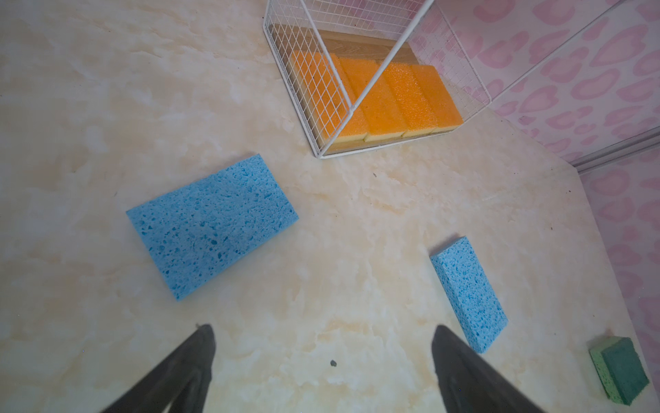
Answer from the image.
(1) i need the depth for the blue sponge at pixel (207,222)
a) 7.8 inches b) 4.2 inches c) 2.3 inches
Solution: a) 7.8 inches
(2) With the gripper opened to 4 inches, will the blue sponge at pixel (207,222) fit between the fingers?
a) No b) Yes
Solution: b) Yes
